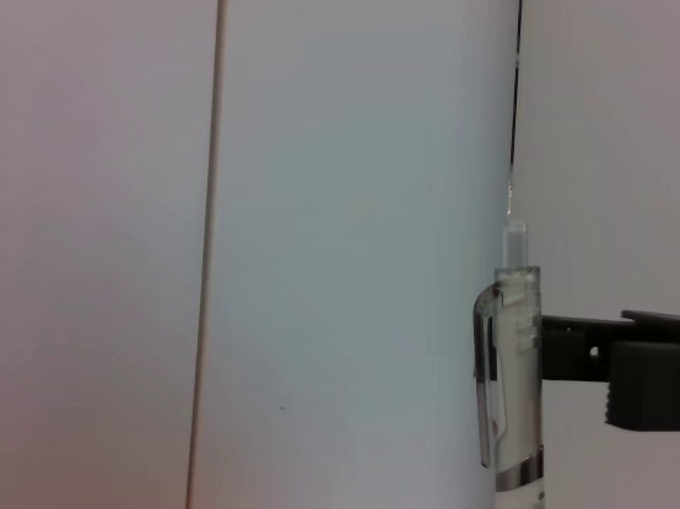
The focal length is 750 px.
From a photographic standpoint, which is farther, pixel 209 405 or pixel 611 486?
pixel 611 486

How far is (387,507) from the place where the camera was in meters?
0.602

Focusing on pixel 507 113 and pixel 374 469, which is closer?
pixel 374 469

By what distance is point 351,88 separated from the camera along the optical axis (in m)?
0.548

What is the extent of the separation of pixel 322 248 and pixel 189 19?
0.588 ft

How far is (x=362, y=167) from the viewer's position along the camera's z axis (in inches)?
22.08

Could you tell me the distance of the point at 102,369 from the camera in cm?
39.6

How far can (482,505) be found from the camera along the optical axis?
0.727 m

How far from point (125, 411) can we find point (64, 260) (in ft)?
0.297

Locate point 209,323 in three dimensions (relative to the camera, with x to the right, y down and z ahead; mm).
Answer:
(-79, 42, 452)

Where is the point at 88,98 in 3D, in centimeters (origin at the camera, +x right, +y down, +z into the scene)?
(-12.8, -8.0, 38.5)

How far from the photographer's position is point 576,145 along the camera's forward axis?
0.706 m

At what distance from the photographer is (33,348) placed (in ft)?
1.205

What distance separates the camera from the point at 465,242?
0.684m

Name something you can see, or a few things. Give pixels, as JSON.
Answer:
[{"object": "pen", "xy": [513, 418]}]

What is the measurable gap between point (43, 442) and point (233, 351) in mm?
129

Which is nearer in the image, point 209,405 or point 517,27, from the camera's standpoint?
point 209,405

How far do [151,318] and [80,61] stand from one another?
0.462 feet
